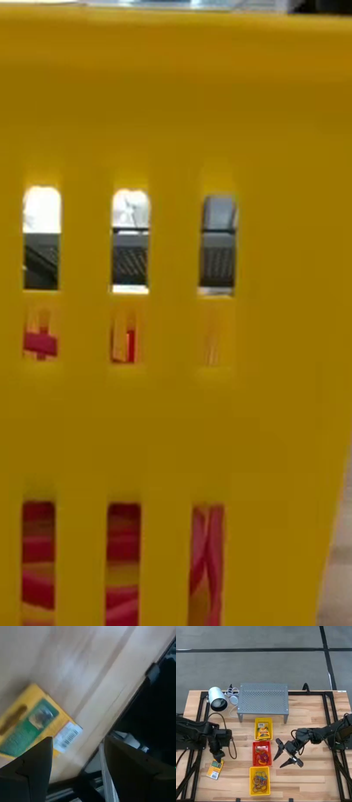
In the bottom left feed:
Estimate how much forward motion is left before the fingertips draw even with the packet near (28,728).
A: 67 millimeters
B: 40 millimeters
Answer:
B
Relative to the gripper, is the packet near (28,728) on the left?
A: No
B: Yes
Answer:
B
